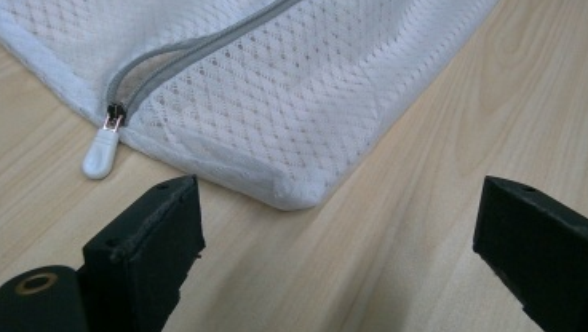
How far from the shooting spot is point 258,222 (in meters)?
0.132

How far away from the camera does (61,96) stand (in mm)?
156

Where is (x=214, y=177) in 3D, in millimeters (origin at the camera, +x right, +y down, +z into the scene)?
(-31, 5, 137)

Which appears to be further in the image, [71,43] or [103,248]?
[71,43]

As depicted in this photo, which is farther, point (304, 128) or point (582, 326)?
point (304, 128)

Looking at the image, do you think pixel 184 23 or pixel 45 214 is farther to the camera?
pixel 184 23

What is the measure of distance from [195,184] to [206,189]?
48 mm

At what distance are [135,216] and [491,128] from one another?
158 mm

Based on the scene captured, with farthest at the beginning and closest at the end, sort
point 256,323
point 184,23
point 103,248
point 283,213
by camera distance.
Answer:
point 184,23, point 283,213, point 256,323, point 103,248

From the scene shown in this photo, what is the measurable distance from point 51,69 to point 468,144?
0.636ft

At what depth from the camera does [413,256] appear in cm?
12.8

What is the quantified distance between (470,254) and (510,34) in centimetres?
14.5

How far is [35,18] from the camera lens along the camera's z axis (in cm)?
18.1

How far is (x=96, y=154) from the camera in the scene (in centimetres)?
13.9

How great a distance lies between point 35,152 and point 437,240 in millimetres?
162

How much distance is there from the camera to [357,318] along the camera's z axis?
11.6cm

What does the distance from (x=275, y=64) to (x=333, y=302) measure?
0.108 m

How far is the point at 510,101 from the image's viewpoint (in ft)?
0.565

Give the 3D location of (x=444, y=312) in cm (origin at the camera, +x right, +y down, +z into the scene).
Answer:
(5.3, 5.1, 11.8)

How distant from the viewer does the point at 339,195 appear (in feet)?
0.458

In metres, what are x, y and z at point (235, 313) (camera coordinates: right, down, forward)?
(-0.019, 0.049, 0.115)

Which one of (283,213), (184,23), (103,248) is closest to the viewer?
(103,248)

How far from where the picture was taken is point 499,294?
12.2 cm
